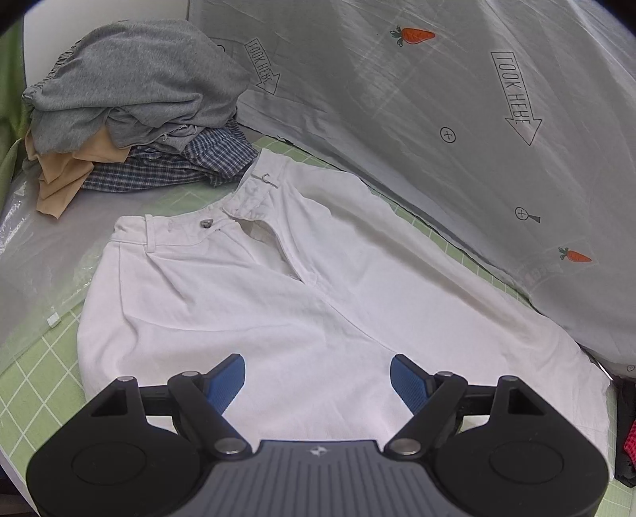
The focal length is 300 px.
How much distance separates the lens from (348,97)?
0.450 m

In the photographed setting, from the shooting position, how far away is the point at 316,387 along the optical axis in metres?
0.268

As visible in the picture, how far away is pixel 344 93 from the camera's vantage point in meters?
0.448

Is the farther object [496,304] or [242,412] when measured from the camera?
[496,304]

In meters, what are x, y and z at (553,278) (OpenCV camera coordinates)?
(0.469, -0.024, 0.453)

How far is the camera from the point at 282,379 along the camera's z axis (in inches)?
10.35

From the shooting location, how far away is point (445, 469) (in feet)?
0.163

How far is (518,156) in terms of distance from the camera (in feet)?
1.145

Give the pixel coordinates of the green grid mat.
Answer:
(31,381)

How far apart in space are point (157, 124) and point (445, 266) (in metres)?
0.480

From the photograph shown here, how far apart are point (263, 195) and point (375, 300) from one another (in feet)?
0.661

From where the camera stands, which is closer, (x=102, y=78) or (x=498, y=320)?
(x=102, y=78)

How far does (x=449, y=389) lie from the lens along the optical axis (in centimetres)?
8.7

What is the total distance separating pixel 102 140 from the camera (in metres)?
0.283

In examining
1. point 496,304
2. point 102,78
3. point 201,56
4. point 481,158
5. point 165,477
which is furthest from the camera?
point 496,304

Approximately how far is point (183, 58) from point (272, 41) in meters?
0.246

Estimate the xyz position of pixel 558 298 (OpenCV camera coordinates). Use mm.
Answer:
(502, 17, 470)

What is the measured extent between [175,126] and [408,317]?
406mm

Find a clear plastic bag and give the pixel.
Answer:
(39,246)
